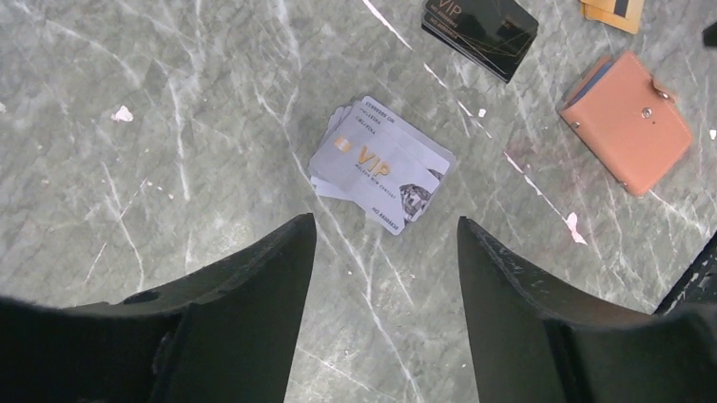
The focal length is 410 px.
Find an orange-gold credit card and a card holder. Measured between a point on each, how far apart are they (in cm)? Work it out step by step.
Orange-gold credit card: at (606, 9), depth ≈ 35.5 cm
Card holder: at (620, 113), depth ≈ 34.6 cm
Difference in the image plane ≈ 9.3 cm
Depth difference = 35.5 - 34.6 = 0.9 cm
Total distance = sqrt(difference in the image plane^2 + depth difference^2) = sqrt(9.3^2 + 0.9^2) = 9.3 cm
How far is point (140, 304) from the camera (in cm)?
6.9
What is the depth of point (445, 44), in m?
0.326
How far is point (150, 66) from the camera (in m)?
0.275
